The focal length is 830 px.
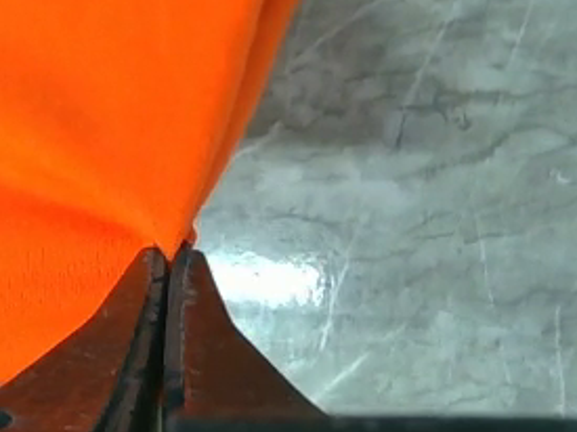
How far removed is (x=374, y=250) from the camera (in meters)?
0.271

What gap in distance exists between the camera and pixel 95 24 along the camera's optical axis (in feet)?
0.781

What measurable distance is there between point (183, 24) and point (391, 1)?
2.68 inches

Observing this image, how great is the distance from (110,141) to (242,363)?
0.142 meters

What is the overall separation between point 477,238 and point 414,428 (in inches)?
9.20

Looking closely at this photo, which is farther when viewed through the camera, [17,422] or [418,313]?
[418,313]

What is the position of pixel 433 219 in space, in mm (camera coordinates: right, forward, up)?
(45, 265, -1)

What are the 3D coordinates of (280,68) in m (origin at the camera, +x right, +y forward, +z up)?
(-0.003, 0.268, 0.048)

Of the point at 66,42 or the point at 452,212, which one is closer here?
the point at 66,42

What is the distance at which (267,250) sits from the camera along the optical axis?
280 millimetres

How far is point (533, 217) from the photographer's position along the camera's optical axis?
258mm

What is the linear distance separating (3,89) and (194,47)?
2.34 inches

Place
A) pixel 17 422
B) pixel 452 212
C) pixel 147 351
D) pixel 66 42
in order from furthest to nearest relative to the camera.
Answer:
pixel 452 212
pixel 66 42
pixel 147 351
pixel 17 422

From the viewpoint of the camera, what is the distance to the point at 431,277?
0.881ft

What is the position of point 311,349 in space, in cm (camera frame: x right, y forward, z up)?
(0.7, 28.2, -4.4)

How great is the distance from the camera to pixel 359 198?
10.60 inches

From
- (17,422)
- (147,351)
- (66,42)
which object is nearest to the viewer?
(17,422)

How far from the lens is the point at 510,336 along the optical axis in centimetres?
26.6

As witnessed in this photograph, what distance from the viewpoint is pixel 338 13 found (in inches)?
10.26

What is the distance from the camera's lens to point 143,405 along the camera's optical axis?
0.082 m

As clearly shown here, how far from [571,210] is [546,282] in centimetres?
2.3
